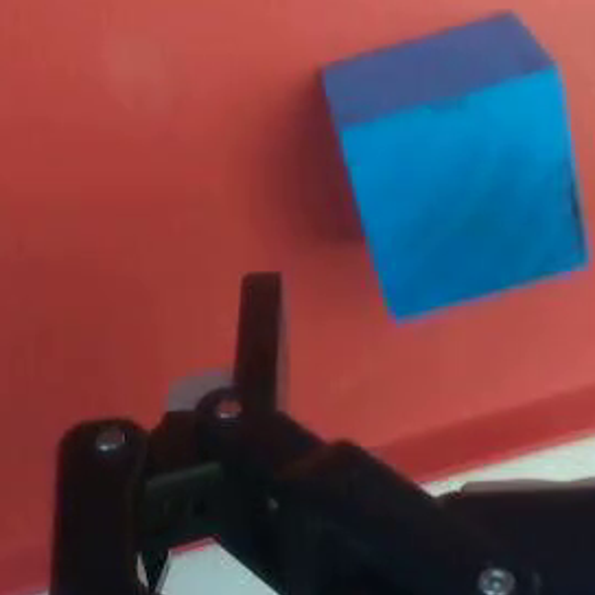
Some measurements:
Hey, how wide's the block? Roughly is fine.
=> about 0.05 m
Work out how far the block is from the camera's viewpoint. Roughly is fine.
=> about 0.29 m
